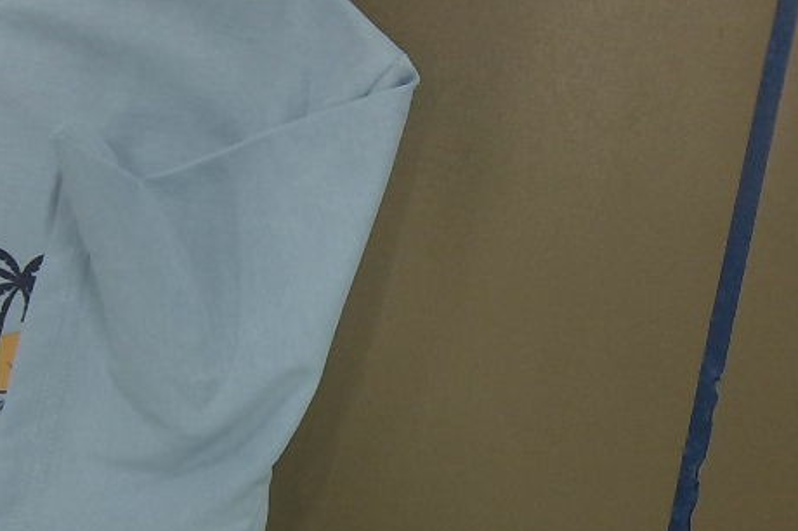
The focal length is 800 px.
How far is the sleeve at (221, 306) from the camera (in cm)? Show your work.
Actual span ≈ 12.3 cm
Endpoints: (46, 249), (329, 342)
Span in the image = sqrt((329 - 46)^2 + (342 - 249)^2) = 298 px
Distance = focal length * actual span / span in the image = 800 * 12.3 / 298 = 33.0 cm
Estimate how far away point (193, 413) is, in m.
0.325
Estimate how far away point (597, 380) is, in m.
0.341
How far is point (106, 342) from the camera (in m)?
0.329
